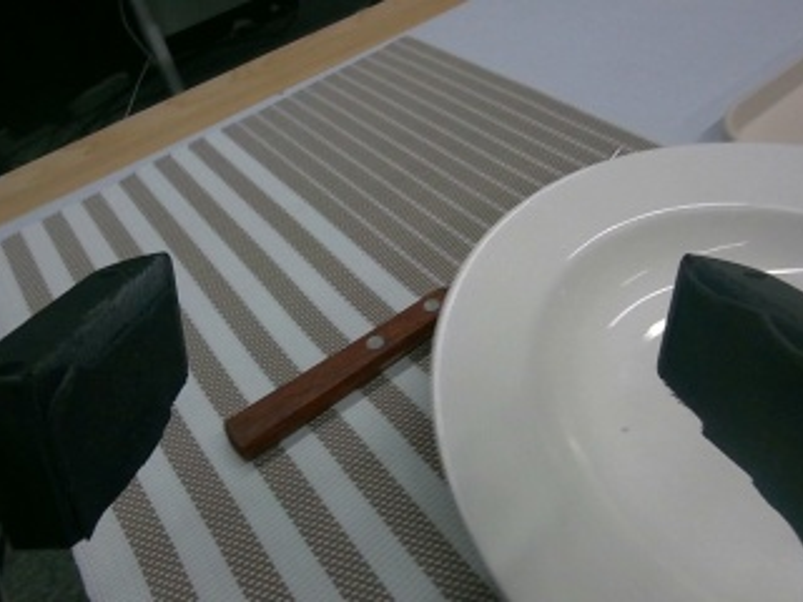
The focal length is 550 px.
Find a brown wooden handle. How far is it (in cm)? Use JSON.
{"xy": [284, 410], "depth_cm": 18.8}
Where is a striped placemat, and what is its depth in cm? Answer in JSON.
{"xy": [322, 206], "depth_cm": 27.3}
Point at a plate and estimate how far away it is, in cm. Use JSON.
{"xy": [613, 512], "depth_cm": 15.4}
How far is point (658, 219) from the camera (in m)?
0.20
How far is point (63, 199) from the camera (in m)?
0.31
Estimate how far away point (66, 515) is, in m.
0.07
